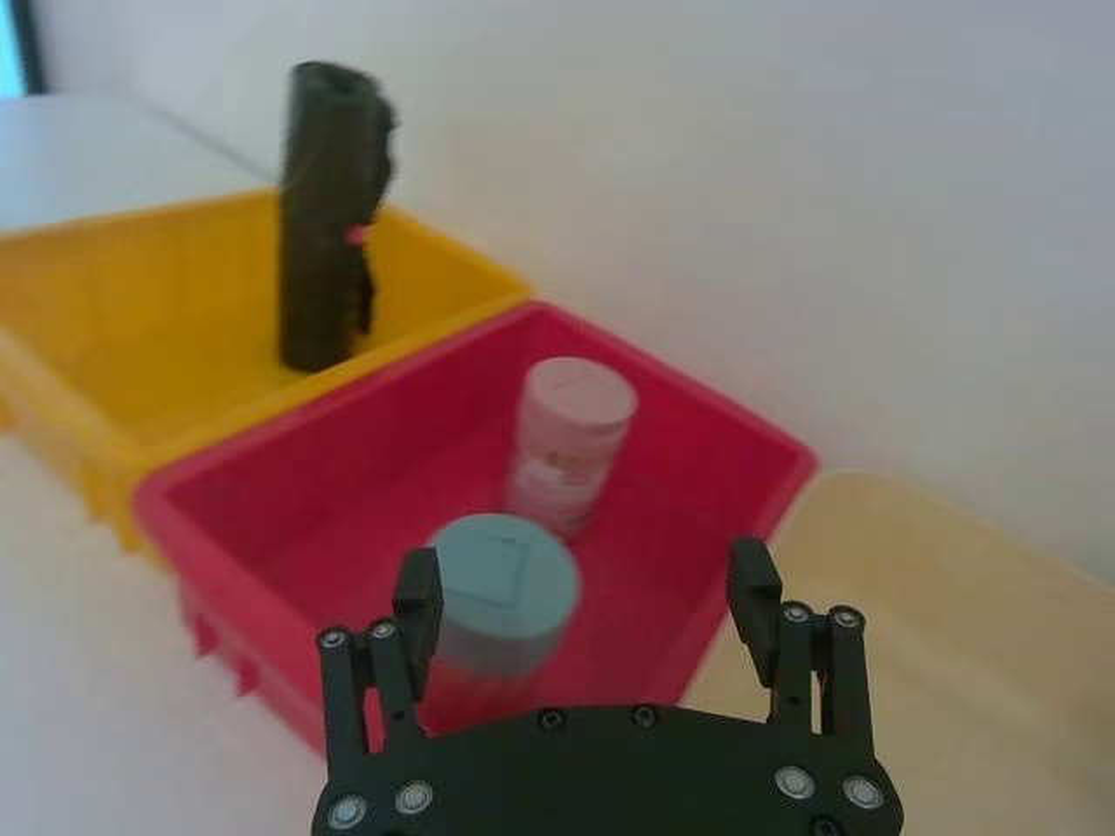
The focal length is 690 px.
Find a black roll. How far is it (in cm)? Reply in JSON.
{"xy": [333, 220], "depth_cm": 33.8}
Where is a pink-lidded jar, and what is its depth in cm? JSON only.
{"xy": [572, 446], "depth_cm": 29.2}
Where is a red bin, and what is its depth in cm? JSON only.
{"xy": [704, 462], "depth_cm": 35.4}
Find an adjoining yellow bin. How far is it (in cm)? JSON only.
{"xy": [140, 296], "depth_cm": 37.3}
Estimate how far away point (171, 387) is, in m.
0.359
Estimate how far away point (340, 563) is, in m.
0.299
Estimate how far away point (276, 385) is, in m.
0.381
